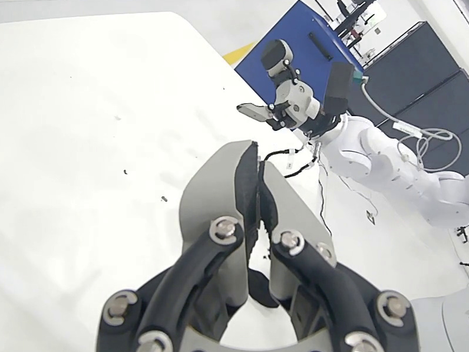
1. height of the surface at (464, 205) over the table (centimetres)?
25.9 cm
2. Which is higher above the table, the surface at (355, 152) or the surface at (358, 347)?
the surface at (358, 347)
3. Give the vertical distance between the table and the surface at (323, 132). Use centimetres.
16.5 cm
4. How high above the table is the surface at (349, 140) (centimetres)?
18.3 cm
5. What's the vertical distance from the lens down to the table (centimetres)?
29.1 cm
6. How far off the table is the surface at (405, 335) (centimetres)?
26.0 cm
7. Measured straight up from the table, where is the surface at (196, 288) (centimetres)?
22.4 cm
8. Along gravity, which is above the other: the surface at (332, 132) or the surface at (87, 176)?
the surface at (332, 132)
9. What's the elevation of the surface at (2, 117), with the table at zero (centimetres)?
0.0 cm
